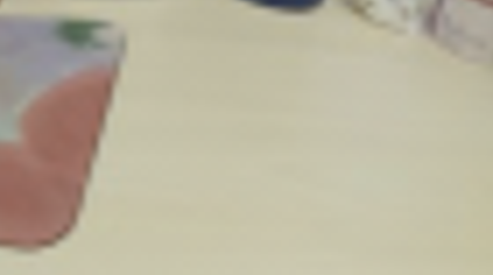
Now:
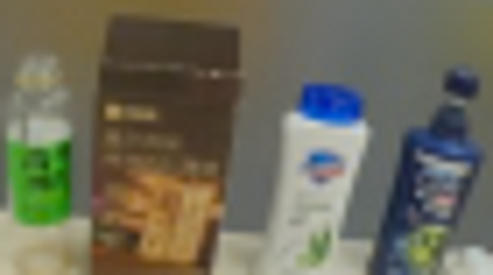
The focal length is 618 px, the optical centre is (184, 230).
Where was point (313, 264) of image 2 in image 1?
out of view
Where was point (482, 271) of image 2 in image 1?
out of view
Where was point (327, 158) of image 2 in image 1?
out of view
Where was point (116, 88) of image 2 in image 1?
out of view
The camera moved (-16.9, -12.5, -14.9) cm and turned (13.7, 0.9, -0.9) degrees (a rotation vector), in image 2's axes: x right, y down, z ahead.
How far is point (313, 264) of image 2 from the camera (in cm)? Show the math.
In image 1: out of view, so can't triangulate
Estimated depth ≈ 59.3 cm
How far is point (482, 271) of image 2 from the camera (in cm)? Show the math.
In image 1: out of view, so can't triangulate
Estimated depth ≈ 62.3 cm
